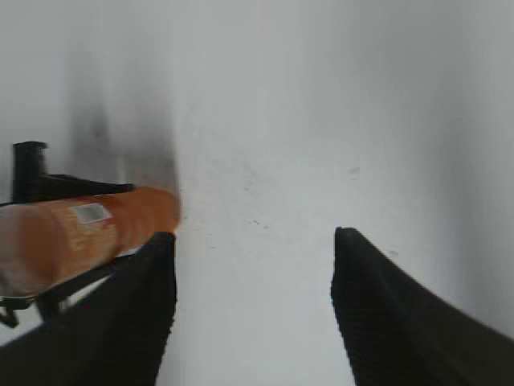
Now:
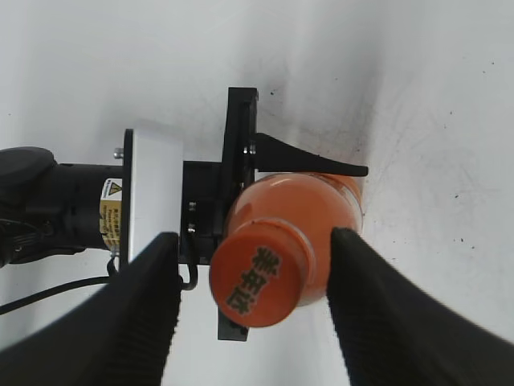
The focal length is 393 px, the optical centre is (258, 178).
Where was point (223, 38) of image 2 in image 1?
[53, 97]
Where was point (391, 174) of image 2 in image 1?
[196, 181]
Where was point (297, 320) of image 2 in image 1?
hidden
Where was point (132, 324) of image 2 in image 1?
on the gripper
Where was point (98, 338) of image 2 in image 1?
on the gripper
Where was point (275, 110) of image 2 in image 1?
[104, 147]
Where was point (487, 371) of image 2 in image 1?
on the gripper
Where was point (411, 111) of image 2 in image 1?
[199, 128]
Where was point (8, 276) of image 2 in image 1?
out of view
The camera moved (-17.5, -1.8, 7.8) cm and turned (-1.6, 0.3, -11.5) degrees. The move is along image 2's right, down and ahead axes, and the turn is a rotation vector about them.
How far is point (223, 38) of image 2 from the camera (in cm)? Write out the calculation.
Same point in image 1: (53, 97)
Lens distortion: small
Without the rotation = (53, 97) rotated by (1.6, -0.3, 11.5) degrees = (70, 45)
Shift in x = 70 - 223 = -153 px
Pixels from centre = 70 - 258 = -188 px
Depth = (focal length × move right - pixels from centre × move ahead) / shift = (393 × (-17.5) - (-188) × 7.8) / (-153) = (-6877.5 - (-1466.4)) / (-153) = -5411.1 / (-153) = 35.4 cm
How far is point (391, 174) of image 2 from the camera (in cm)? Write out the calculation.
Same point in image 1: (196, 181)
Lens distortion: small
Without the rotation = (196, 181) rotated by (1.6, -0.3, 11.5) degrees = (196, 157)
Shift in x = 196 - 391 = -195 px
Pixels from centre = 196 - 258 = -62 px
Depth = (focal length × move right - pixels from centre × move ahead) / shift = (393 × (-17.5) - (-62) × 7.8) / (-195) = (-6877.5 - (-483.6)) / (-195) = -6393.9 / (-195) = 32.8 cm
